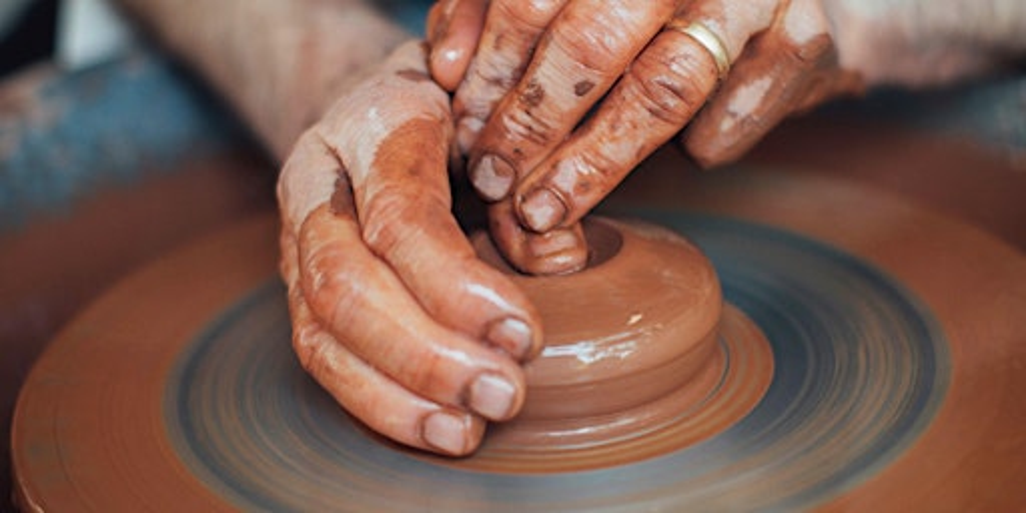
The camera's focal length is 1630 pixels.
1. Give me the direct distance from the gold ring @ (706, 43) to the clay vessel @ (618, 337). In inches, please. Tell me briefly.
~4 inches
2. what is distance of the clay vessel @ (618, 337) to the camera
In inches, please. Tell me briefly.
Depth: 18 inches.
